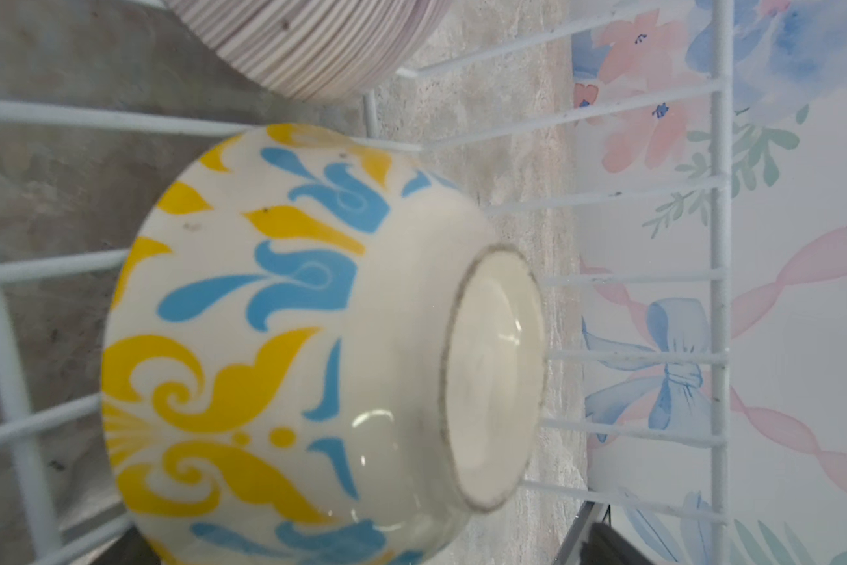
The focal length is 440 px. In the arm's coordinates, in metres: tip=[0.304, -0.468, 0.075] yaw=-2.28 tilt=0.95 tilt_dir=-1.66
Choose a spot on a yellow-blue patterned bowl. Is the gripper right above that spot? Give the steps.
Yellow-blue patterned bowl: at (325, 337)
Spot straight below the gripper: (366, 549)
Gap right in the picture ≈ -0.020 m
Gap up in the picture ≈ 0.043 m
Picture right, in the arm's axes = (cos(yaw), sin(yaw)) = (cos(-2.28), sin(-2.28)) = (-0.651, -0.759)
Picture up, in the arm's axes = (-sin(yaw), cos(yaw)) = (0.759, -0.651)
Move = gap right × picture right + gap up × picture up = -0.020 × (-0.651, -0.759) + 0.043 × (0.759, -0.651) = (0.046, -0.013) m
New position = tip + move = (0.304, -0.468) + (0.046, -0.013) = (0.350, -0.481) m
Distance to move = √(0.046² + (-0.013)²) = 0.048 m
Lined up (within 0.02 m)? 0.048 ≥ 0.02, so no
